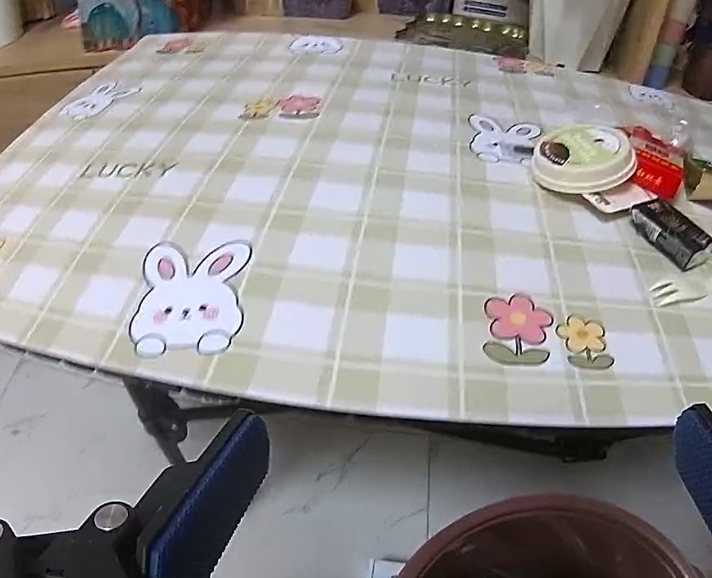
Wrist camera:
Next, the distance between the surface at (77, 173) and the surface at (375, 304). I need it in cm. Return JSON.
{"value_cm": 30.1}
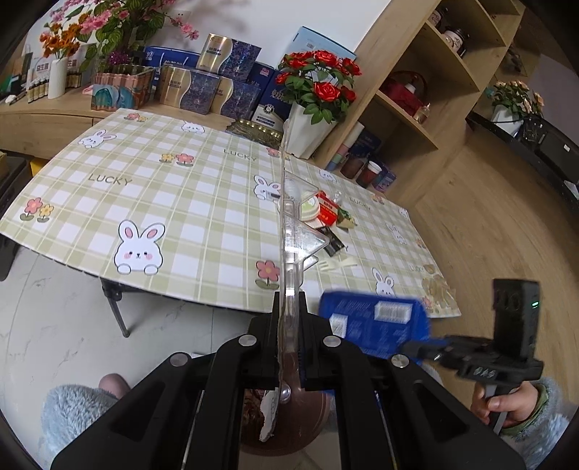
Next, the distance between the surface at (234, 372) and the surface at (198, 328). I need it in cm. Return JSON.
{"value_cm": 73.3}
